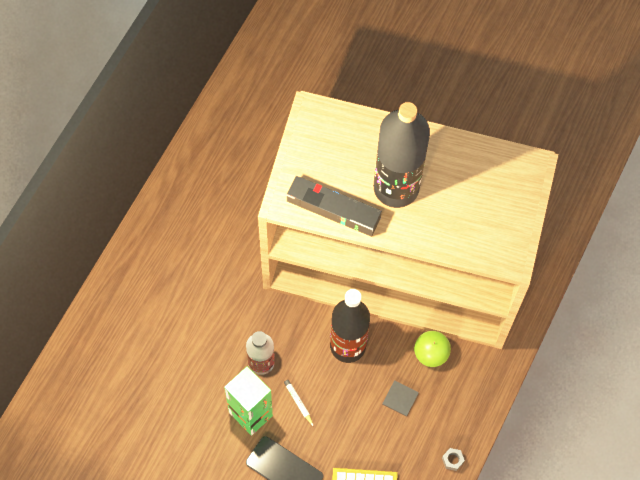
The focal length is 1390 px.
I want to know how far the phone located at <280, 463> is from the camera. Roughly is fine.
Answer: 9 feet
How far is the spot at pixel <263, 456> from me, looking through this camera? Roughly is fine.
Answer: 9 feet
What's the straight distance from the phone located at <280, 463> over to the tile located at <400, 398>? Roughly is fine.
Answer: 1 foot
i need the depth for the spot at pixel <534, 377>
Roughly is fine.
Answer: 13 feet
How far is the box located at <249, 400> from me, looking through this camera? Roughly is fine.
Answer: 9 feet
Could you estimate how far the spot at pixel <406, 414> is from the camera? Roughly is fine.
Answer: 9 feet
